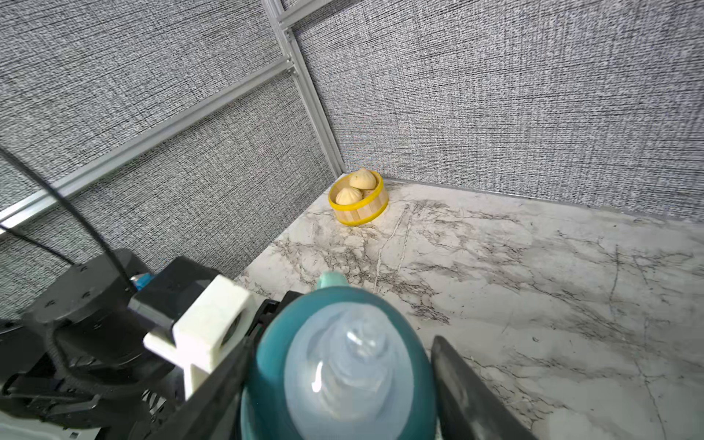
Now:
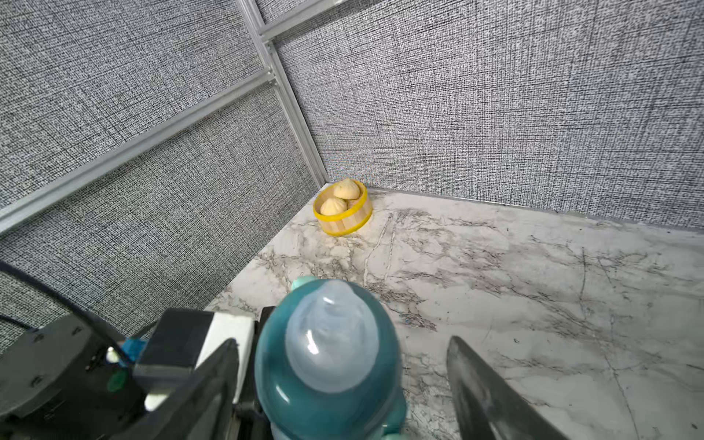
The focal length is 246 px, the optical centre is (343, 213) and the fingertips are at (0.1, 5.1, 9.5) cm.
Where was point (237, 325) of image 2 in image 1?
[234, 292]
